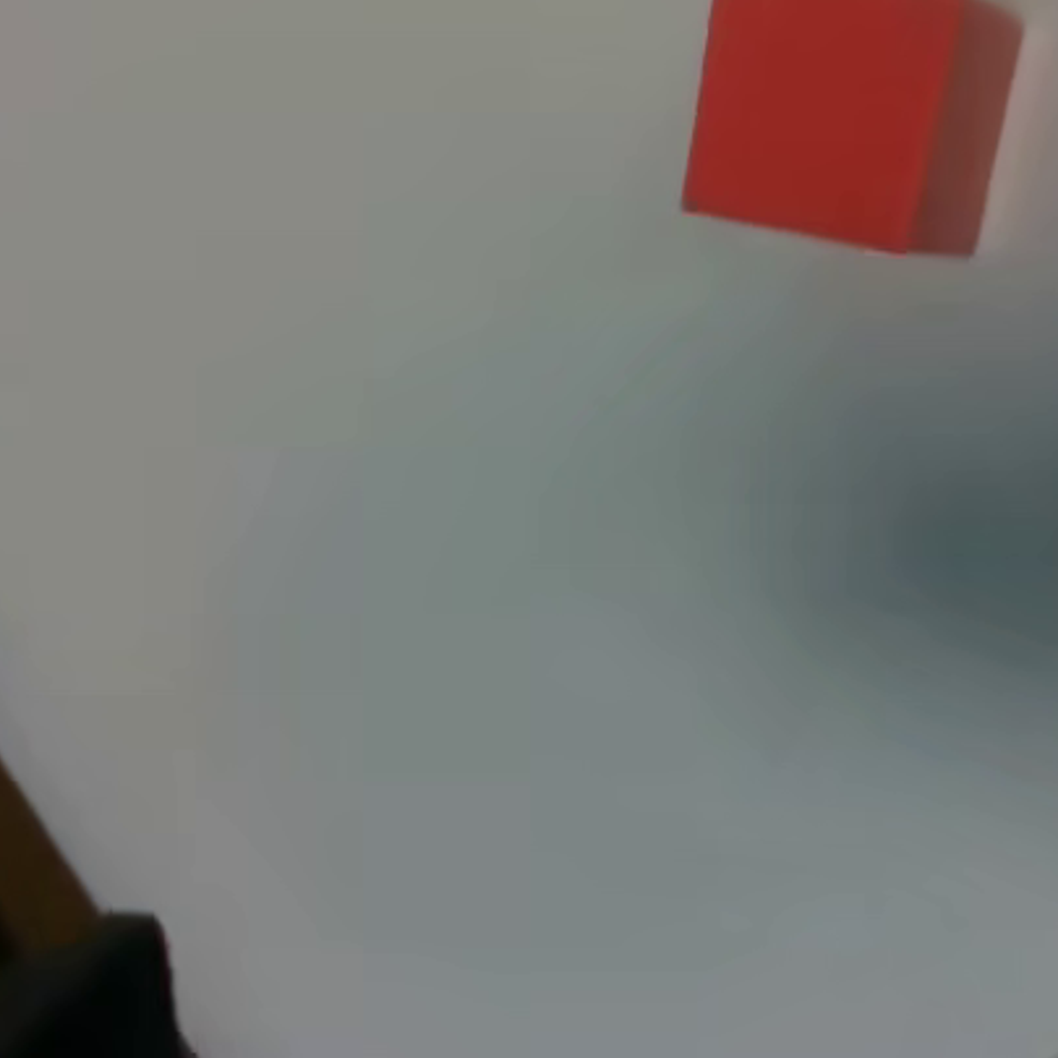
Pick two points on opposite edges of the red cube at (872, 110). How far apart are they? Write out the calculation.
Real size ≈ 4.9 cm
Edges: (701, 81), (1002, 132)
Apparent size = sqrt((1002 - 701)^2 + (132 - 81)^2) = 305 px
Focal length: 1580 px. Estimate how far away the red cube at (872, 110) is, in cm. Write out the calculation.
Depth = focal length * real size / apparent size = 1580 * 4.9 / 305 = 25.4 cm
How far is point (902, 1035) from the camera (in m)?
0.291
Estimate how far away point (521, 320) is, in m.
0.301
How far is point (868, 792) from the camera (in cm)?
28.4
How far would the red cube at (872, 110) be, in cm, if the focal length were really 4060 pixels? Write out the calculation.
Depth = focal length * real size / apparent size = 4060 * 4.9 / 305 = 65.2 cm
